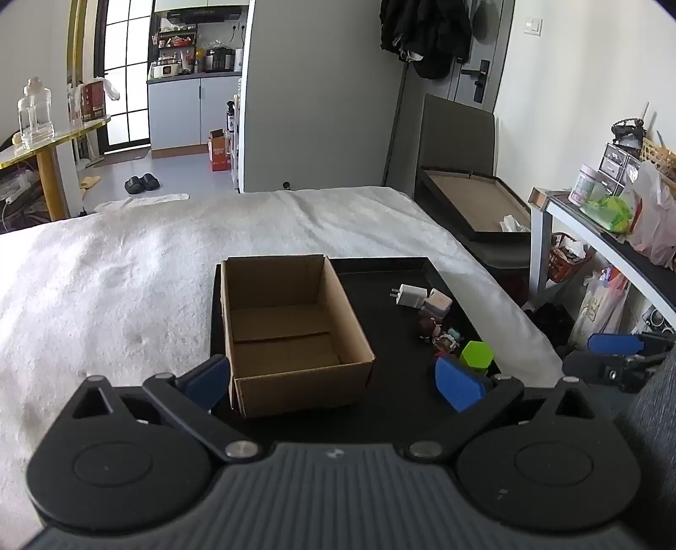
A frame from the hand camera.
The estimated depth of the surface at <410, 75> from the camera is 155 centimeters.
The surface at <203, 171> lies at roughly 224 centimeters from the camera.
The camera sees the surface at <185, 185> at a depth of 201 centimeters.
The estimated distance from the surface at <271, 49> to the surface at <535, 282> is 162 centimeters.
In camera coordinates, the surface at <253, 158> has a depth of 169 centimeters.
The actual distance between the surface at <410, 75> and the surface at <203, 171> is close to 168 centimeters.
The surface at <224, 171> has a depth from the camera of 224 centimeters.
